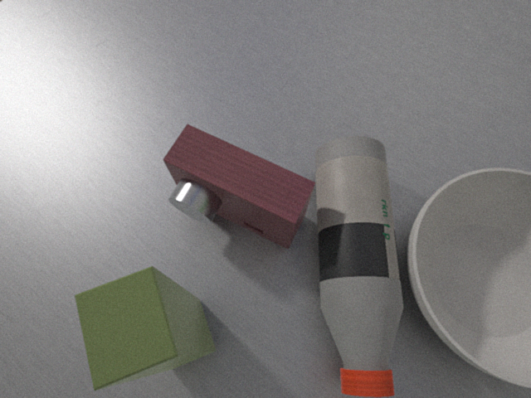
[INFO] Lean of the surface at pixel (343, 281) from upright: 56°
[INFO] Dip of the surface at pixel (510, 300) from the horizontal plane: 0°
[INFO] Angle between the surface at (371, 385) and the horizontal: 5°
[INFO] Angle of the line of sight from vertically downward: 21°
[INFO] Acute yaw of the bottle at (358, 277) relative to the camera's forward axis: 0°
